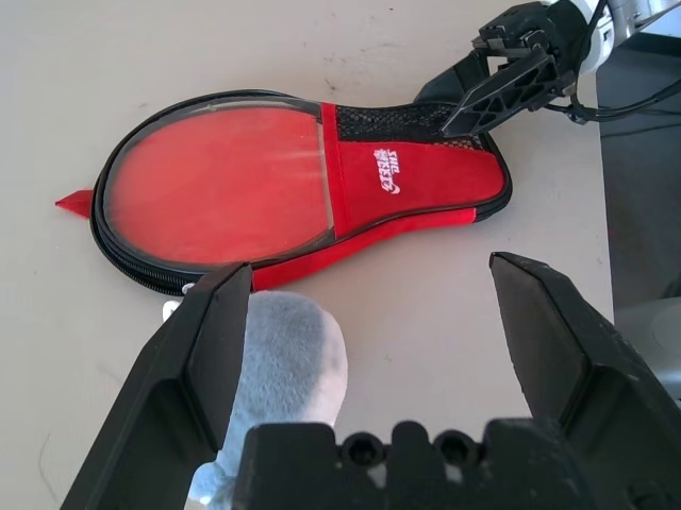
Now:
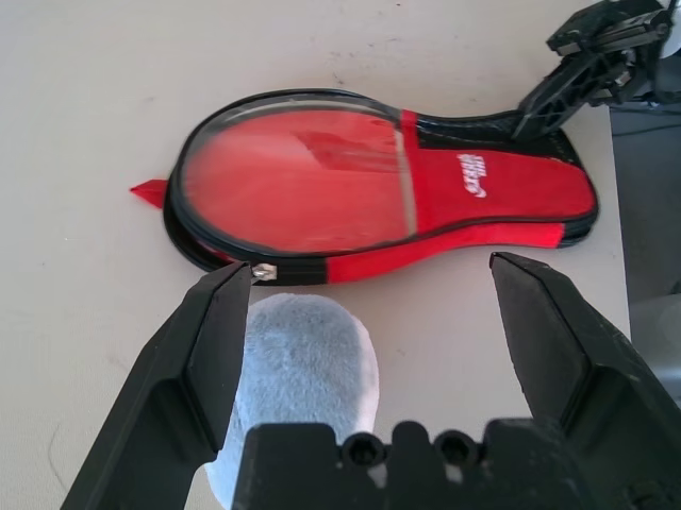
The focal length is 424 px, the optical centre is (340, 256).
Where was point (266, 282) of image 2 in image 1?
hidden
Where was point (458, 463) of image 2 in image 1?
on the gripper
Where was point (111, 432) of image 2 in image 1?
on the gripper
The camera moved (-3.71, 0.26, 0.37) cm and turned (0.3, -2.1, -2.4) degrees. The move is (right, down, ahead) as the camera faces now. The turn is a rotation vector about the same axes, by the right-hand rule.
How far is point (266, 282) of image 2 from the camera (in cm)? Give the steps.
In image 1: hidden, so can't triangulate
Depth ≈ 26.3 cm
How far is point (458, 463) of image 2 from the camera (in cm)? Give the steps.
In image 1: it moves with the camera, so can't triangulate
Depth ≈ 6.2 cm
